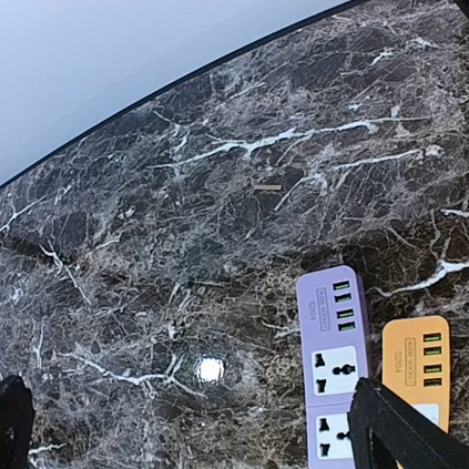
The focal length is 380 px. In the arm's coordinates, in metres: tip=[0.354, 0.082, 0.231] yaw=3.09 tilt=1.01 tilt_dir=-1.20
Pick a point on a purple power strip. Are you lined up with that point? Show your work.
Purple power strip: at (332, 366)
Spot straight below the gripper: (343, 380)
Offset right in the image ≈ -0.008 m
Offset up in the image ≈ 0.012 m
Image right, in the arm's axes = (cos(yaw), sin(yaw)) = (cos(3.09), sin(3.09)) = (-0.999, 0.052)
Image up, in the arm's axes = (-sin(yaw), cos(yaw)) = (-0.052, -0.999)
Move = offset right × image right + offset up × image up = -0.008 × (-0.999, 0.052) + 0.012 × (-0.052, -0.999) = (0.007, -0.012) m
Goal = tip + move = (0.354, 0.082) + (0.007, -0.012) = (0.361, 0.070) m
Length of the move = √(0.007² + (-0.012)²) = 0.014 m
Lined up (within 0.02 m)? 0.014 < 0.02, so yes
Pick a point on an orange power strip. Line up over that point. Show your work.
Orange power strip: at (418, 360)
Spot straight below the gripper: (343, 380)
Offset right in the image ≈ 0.056 m
Offset up in the image ≈ 0.006 m
Image right, in the arm's axes = (cos(yaw), sin(yaw)) = (cos(3.09), sin(3.09)) = (-0.999, 0.052)
Image up, in the arm's axes = (-sin(yaw), cos(yaw)) = (-0.052, -0.999)
Move = offset right × image right + offset up × image up = 0.056 × (-0.999, 0.052) + 0.006 × (-0.052, -0.999) = (-0.056, -0.003) m
Goal = tip + move = (0.354, 0.082) + (-0.056, -0.003) = (0.298, 0.079) m
Length of the move = √((-0.056)² + (-0.003)²) = 0.056 m
Lined up before the move (within 0.02 m)? 0.056 ≥ 0.02, so no
